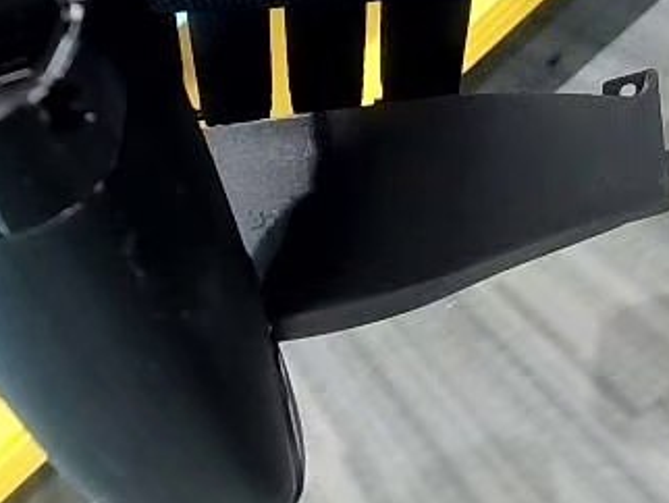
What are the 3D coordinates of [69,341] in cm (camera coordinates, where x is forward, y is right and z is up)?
(6.0, -2.6, -0.9)

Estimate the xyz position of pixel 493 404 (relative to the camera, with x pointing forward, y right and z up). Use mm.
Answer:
(690, 163, -158)

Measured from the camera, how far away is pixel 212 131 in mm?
92

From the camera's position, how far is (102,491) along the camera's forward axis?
7.5 centimetres

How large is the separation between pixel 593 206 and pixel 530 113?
0.020 m

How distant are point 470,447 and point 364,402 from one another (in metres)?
0.139

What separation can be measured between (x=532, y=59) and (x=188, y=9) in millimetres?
894

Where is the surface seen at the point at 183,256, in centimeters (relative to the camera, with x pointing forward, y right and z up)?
(6.3, -1.6, 0.0)

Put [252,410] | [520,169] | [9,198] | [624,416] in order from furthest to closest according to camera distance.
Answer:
[624,416] → [520,169] → [252,410] → [9,198]

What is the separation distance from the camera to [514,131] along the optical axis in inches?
4.48

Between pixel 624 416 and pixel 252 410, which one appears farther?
pixel 624 416

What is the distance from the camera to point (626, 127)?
12.9 cm

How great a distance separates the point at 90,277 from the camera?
0.187 ft

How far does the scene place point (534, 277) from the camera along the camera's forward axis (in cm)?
73.6

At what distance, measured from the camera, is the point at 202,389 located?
0.070 meters

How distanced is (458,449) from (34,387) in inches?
26.39

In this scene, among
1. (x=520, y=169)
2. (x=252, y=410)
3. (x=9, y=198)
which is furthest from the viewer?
(x=520, y=169)

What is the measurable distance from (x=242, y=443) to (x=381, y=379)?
2.334 feet

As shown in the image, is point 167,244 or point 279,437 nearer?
point 167,244

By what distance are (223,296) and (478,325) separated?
2.295 ft

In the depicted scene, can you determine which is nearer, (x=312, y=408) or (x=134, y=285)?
(x=134, y=285)

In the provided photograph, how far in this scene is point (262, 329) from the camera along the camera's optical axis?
3.00 inches

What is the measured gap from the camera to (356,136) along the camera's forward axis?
0.099 m
